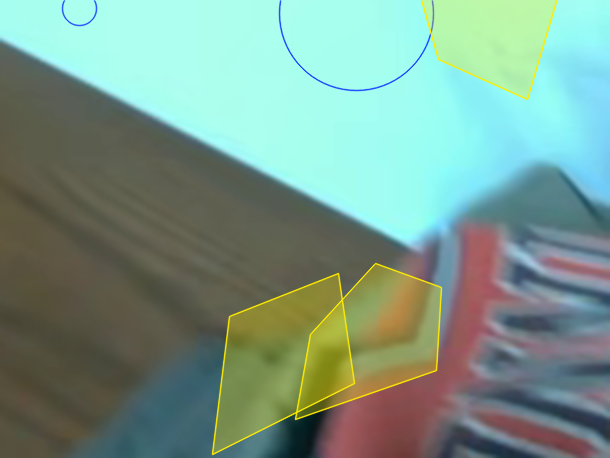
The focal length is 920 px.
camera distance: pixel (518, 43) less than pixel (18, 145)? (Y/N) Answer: Y
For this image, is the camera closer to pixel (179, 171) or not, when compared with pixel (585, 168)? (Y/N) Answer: N
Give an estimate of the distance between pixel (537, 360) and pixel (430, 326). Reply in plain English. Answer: It's about 0.03 m.
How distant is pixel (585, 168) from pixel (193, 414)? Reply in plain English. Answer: They're about 0.18 m apart.
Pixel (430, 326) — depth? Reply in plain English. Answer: I'd say 0.26 m.
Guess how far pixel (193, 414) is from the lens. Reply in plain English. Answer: Around 0.36 m.
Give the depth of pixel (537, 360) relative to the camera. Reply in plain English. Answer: 0.23 m.
